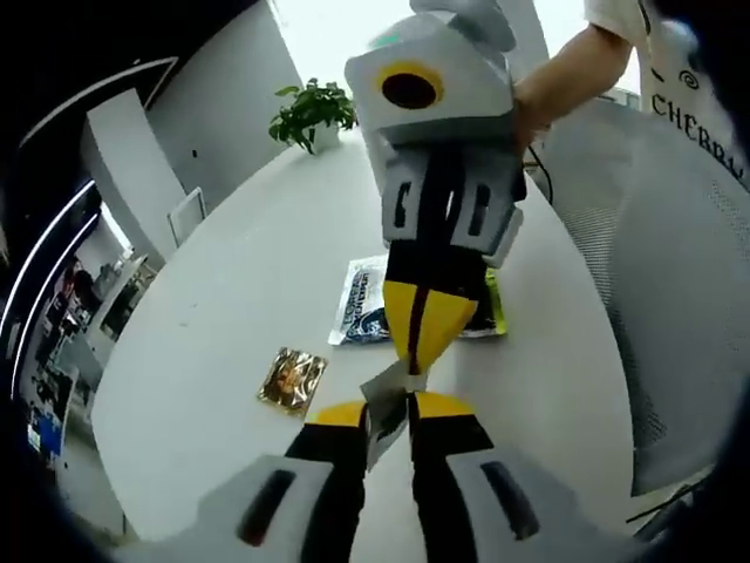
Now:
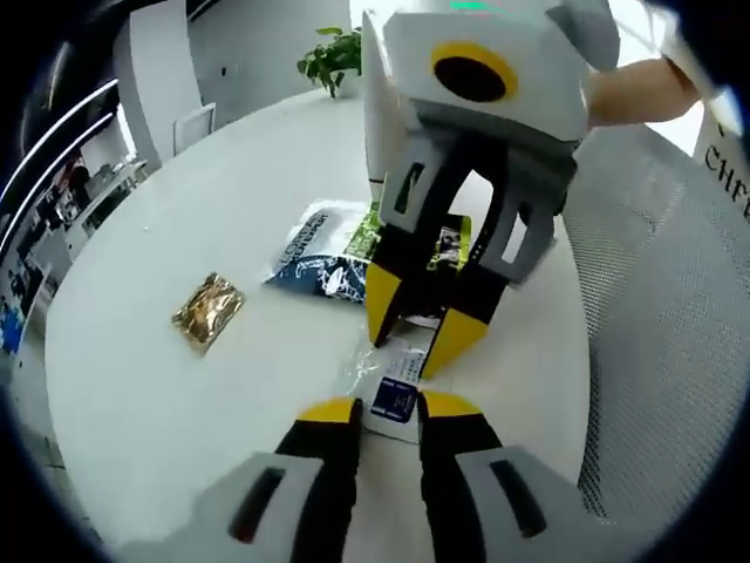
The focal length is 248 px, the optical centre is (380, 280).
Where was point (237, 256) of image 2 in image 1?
[300, 328]
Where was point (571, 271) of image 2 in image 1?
[573, 254]
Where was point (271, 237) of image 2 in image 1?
[325, 304]
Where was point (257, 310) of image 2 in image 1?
[339, 368]
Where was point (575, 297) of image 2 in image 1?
[583, 274]
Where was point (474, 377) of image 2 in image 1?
[525, 361]
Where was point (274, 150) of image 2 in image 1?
[284, 222]
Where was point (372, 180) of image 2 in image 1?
hidden
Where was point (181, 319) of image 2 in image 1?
[267, 395]
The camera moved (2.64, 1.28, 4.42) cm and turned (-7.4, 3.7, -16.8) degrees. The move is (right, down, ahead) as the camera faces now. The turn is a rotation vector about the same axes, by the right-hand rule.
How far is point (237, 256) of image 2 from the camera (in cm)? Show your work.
Match in image 1: (300, 328)
Lens distortion: too large to triangulate
Depth by eye ≈ 20.7 cm
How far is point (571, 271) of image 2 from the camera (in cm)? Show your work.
Match in image 1: (573, 254)
Lens distortion: too large to triangulate
Depth by eye ≈ 17.3 cm
